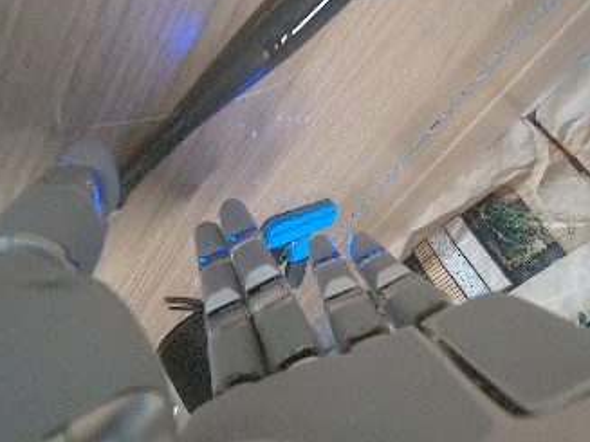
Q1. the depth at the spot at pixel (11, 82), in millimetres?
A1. About 118 millimetres

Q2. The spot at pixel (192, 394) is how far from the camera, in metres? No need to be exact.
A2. About 0.31 metres

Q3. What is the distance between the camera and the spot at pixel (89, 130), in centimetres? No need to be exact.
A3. About 14 centimetres

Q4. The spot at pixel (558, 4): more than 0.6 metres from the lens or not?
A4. Nope

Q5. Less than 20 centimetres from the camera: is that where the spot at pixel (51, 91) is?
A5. Yep

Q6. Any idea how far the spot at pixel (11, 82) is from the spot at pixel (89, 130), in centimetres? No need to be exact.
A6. About 3 centimetres

